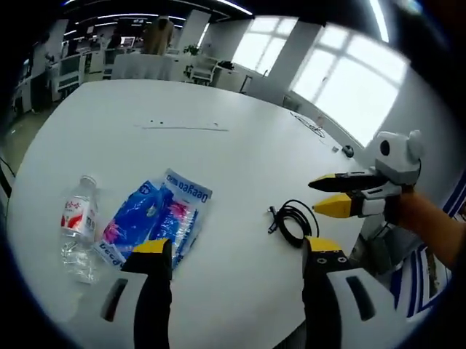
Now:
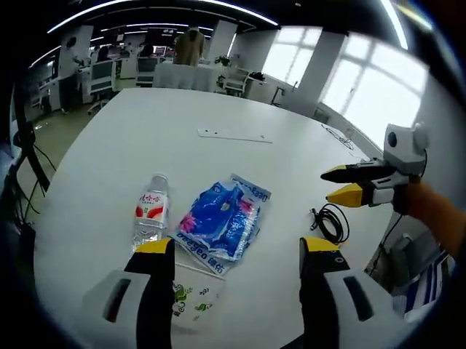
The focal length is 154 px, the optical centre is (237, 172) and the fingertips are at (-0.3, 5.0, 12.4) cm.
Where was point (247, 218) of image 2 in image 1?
[180, 224]
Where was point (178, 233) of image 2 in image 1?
[101, 243]
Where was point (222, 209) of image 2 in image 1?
[148, 214]
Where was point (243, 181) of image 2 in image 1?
[179, 178]
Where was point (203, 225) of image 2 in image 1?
[127, 235]
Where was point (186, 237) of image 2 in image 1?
[107, 249]
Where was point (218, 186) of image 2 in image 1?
[146, 186]
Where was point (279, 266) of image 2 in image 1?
[227, 277]
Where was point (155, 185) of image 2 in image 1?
[81, 188]
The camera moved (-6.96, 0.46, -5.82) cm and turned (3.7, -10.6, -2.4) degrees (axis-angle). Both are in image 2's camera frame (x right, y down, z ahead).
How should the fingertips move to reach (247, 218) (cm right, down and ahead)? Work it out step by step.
Match in image 1: (180, 224)
Lens distortion: too large to triangulate
Estimated depth ~ 27.8 cm
Right of the camera ~ 2.0 cm
Down from the camera ~ 8.5 cm
From the fingertips = (right, down, depth) - fingertips = (2.0, 8.5, 27.8) - (-0.3, 5.0, 12.4) = (2.3, 3.5, 15.4) cm
Between the fingers? no
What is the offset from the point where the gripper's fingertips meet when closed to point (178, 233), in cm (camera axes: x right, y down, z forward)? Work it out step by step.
Match in image 1: (101, 243)
Lens distortion: too large to triangulate
Estimated depth ~ 21.1 cm
Right of the camera ~ -9.1 cm
Down from the camera ~ 9.3 cm
From the fingertips = (right, down, depth) - fingertips = (-9.1, 9.3, 21.1) - (-0.3, 5.0, 12.4) = (-8.8, 4.3, 8.7) cm
Between the fingers? no
